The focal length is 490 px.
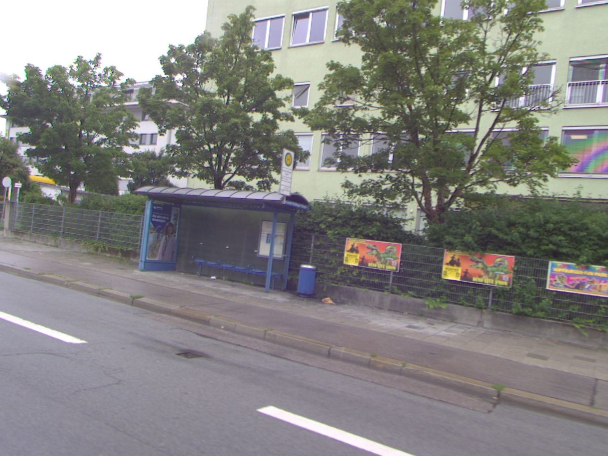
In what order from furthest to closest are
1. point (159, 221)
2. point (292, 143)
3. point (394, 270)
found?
point (292, 143), point (159, 221), point (394, 270)

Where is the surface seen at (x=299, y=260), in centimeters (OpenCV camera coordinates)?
(-12, 94, 1465)

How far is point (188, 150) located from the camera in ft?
51.5

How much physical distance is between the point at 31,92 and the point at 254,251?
11.8 m

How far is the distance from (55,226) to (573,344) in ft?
67.0

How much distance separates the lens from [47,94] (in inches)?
759

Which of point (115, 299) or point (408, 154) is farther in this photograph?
point (408, 154)

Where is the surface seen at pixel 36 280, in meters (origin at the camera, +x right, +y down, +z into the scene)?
(-6.80, 1.30, 12.45)

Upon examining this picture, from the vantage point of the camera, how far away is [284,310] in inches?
441

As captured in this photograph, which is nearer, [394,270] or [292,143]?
[394,270]

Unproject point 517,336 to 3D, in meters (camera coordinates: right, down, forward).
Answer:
(4.65, 2.27, 10.63)

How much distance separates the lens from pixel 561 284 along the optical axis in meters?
10.7

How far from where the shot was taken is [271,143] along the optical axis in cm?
1619

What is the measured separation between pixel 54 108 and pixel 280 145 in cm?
1172

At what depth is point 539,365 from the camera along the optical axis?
814 centimetres

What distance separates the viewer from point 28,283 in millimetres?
11777

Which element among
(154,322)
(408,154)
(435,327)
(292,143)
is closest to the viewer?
(154,322)

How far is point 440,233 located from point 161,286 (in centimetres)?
736

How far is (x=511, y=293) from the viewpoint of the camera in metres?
11.4

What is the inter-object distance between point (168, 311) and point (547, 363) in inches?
282

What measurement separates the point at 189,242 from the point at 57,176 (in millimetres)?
9257

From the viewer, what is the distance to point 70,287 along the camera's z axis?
11780 mm

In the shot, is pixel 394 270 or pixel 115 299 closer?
pixel 115 299
